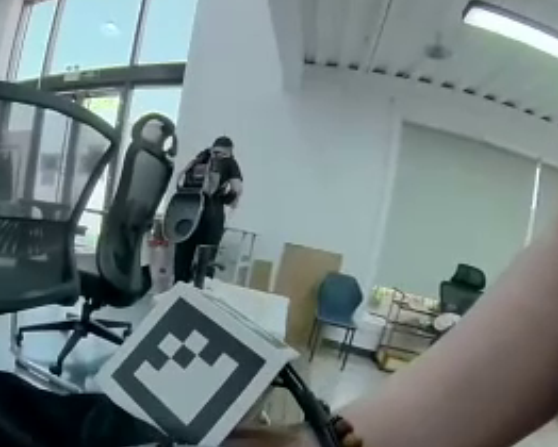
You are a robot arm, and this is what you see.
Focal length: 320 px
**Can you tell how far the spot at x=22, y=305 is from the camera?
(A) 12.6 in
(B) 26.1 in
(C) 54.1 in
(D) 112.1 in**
(B)

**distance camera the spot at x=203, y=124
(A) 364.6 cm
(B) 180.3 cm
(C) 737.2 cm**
(A)

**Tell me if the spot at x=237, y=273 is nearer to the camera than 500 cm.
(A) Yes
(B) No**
(A)

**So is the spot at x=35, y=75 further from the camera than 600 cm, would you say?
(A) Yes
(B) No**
(B)

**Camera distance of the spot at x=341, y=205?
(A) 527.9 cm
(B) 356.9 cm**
(B)

